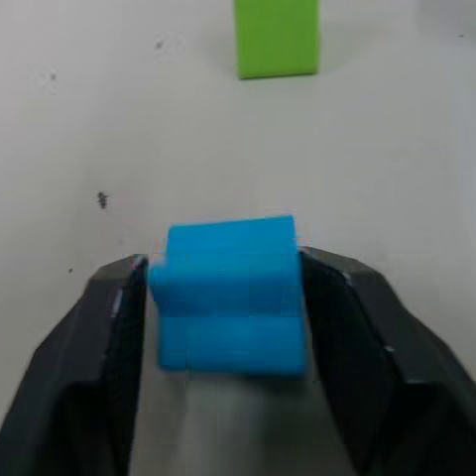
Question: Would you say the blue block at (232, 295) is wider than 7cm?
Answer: no

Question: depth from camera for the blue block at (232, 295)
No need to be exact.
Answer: 3in

